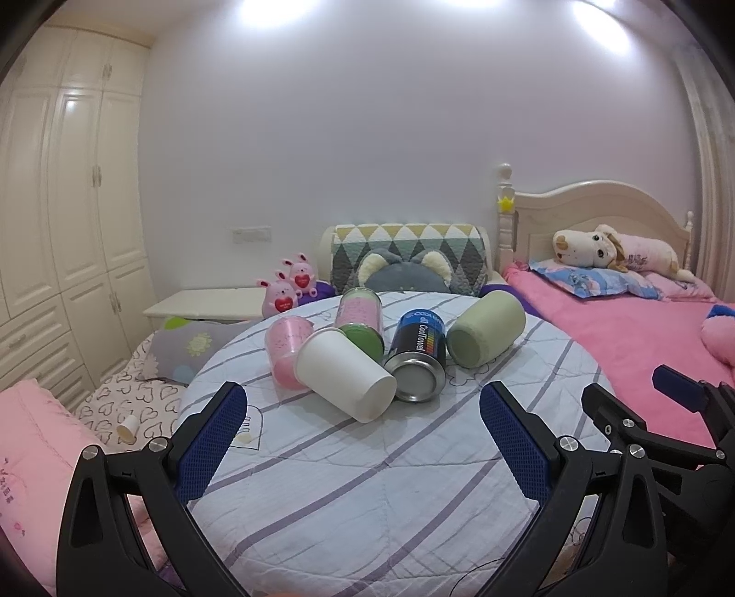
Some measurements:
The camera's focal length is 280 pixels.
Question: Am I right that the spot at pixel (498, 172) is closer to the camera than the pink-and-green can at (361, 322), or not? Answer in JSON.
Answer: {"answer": false}

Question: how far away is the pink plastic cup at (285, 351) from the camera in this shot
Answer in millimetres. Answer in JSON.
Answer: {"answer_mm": 289}

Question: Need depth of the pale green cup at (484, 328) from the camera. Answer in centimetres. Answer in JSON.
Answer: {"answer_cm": 30.4}

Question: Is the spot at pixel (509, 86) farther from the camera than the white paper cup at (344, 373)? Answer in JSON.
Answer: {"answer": true}

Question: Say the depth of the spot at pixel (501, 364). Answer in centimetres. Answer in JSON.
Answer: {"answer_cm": 32.3}

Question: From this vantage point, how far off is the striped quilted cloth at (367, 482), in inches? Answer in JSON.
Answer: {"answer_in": 7.3}

